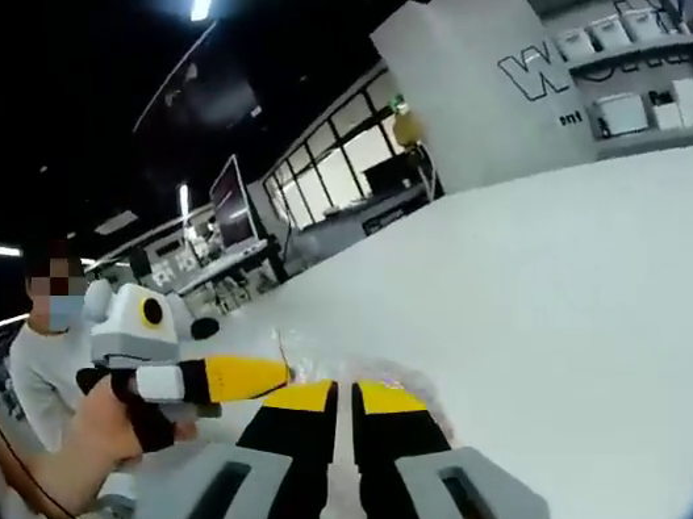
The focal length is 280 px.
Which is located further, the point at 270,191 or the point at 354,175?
the point at 270,191

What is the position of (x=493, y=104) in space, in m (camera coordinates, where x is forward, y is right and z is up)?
(2.018, 1.388, 1.430)

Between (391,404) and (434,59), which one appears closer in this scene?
(391,404)

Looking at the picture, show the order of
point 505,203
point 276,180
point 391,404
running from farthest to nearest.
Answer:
point 276,180
point 505,203
point 391,404

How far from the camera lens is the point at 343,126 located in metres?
4.276

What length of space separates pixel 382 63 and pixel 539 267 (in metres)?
3.921

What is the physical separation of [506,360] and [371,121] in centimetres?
426.6

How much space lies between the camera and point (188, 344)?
0.536 metres

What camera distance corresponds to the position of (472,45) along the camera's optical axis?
6.023 ft

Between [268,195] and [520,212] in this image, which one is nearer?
[520,212]

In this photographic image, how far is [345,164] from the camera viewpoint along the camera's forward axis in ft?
15.220

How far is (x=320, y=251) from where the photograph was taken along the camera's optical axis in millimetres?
2890

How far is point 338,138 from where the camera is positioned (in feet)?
14.588

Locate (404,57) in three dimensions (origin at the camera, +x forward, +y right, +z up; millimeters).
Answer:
(2286, 627, 2111)

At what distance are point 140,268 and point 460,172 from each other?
3.975 meters

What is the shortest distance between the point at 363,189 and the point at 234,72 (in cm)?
413.5

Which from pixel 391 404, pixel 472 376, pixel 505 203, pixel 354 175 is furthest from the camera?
pixel 354 175

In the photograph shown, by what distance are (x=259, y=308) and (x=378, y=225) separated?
1.936m

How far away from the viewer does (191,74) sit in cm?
58.4

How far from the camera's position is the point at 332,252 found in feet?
9.090

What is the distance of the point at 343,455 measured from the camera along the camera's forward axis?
0.162 metres

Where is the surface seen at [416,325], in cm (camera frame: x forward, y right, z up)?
(29.8, 7.8, -7.4)

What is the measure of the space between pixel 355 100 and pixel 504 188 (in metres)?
3.820
